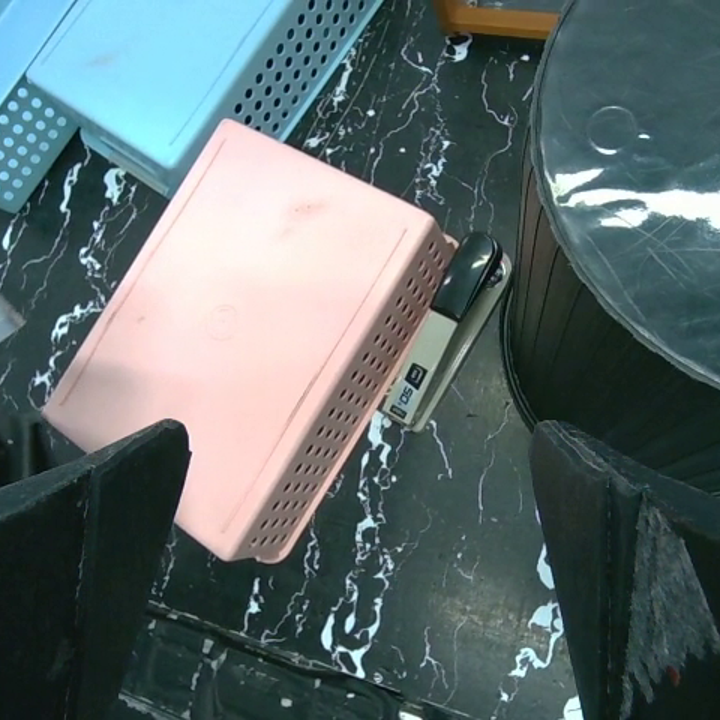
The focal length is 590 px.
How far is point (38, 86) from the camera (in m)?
0.502
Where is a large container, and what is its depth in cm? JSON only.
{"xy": [704, 180], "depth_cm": 16.5}
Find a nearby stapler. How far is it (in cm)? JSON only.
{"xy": [449, 323], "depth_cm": 40.9}
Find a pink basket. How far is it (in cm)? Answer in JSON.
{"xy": [254, 315], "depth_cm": 40.7}
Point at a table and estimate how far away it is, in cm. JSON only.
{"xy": [464, 540], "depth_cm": 42.6}
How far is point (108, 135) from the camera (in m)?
0.488
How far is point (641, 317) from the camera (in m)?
0.163
